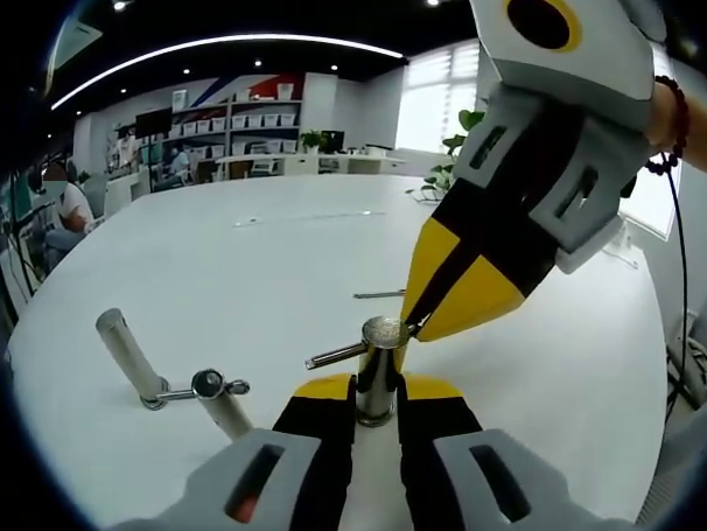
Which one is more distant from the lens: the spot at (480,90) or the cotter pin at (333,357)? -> the spot at (480,90)
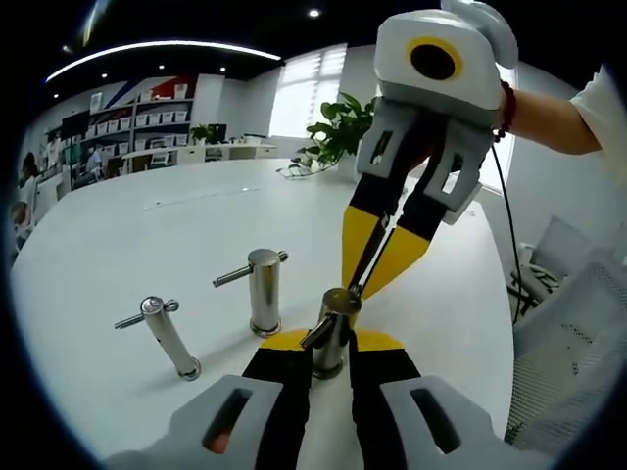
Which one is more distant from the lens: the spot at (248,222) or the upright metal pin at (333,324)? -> the spot at (248,222)
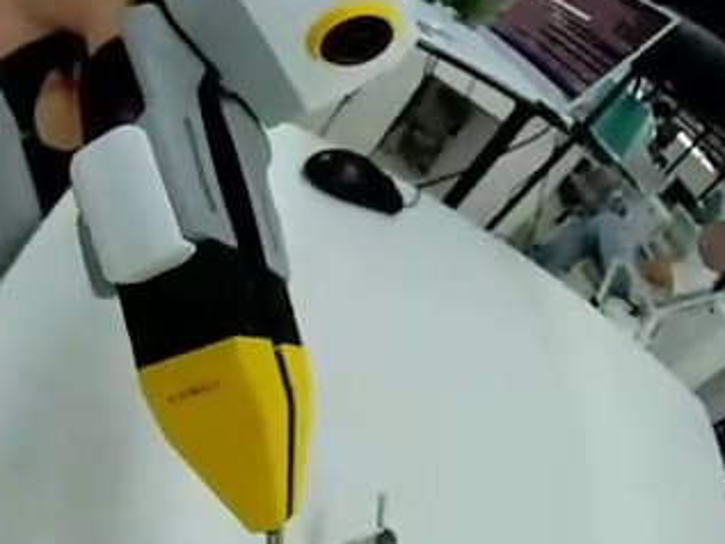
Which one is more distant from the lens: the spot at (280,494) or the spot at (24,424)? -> the spot at (24,424)
